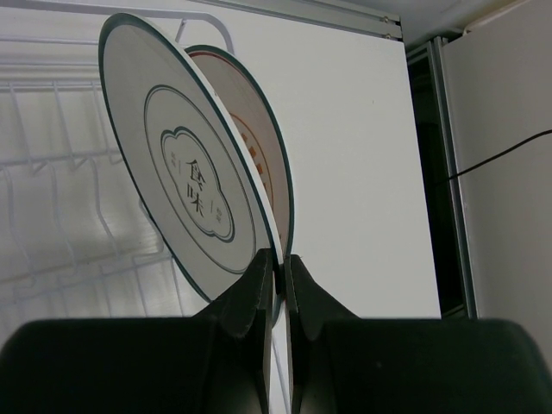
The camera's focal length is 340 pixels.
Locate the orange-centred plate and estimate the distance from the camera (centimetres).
[260, 146], 19.9 centimeters
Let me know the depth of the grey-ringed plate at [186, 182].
Around 19.3 centimeters.
